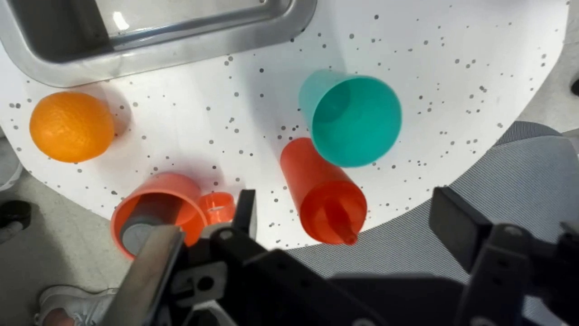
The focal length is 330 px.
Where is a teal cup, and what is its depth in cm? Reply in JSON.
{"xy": [357, 122], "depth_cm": 18.7}
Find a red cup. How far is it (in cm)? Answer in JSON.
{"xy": [165, 180], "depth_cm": 21.5}
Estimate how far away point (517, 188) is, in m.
0.400
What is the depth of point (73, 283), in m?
0.915
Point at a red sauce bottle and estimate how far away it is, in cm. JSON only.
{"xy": [317, 190], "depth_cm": 16.2}
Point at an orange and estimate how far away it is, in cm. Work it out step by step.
Position in the image: (71, 127)
Opposite edges: (73, 91), (73, 163)
Span in the image = 163 - 91 = 72 px
Physical span ≈ 4.0 cm
Distance from the camera = focal length × physical span / span in the image = 330 × 4.0 / 72 = 18.3 cm
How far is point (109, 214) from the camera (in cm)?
24.1
